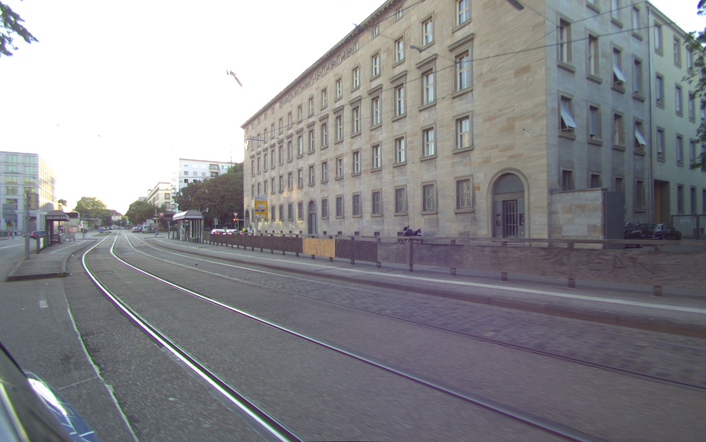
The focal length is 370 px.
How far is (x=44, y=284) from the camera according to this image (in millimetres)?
10733

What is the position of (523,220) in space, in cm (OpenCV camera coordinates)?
(1044, 1, 2180)

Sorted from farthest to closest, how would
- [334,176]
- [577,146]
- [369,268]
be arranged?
1. [334,176]
2. [577,146]
3. [369,268]

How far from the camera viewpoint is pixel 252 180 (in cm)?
6526

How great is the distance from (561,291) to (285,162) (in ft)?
157

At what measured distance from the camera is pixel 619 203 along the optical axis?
1896cm

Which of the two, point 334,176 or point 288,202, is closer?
point 334,176

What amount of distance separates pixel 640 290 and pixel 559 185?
15.4 meters

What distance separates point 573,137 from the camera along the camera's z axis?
70.8ft

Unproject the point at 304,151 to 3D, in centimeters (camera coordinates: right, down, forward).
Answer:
(-546, -843, 4671)

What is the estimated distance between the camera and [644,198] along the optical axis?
26870 millimetres

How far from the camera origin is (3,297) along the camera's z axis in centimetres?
855

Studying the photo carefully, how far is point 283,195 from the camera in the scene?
173 feet

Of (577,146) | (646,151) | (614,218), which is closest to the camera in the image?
(614,218)

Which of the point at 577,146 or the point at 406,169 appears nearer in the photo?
the point at 577,146

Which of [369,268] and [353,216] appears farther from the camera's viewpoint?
[353,216]

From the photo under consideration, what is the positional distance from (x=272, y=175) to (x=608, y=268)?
52.6 meters

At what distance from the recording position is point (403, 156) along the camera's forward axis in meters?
30.3

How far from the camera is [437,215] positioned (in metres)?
27.2

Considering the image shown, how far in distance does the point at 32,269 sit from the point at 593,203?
2484 cm

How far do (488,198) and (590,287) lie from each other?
642 inches

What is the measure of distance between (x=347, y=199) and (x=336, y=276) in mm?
27851

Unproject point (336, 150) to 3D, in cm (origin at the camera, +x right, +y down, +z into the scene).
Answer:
(-124, -735, 3998)
